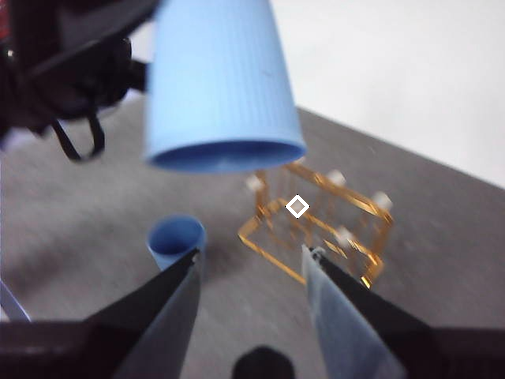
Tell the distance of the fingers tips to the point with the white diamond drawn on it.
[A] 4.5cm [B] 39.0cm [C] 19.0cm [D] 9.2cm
[B] 39.0cm
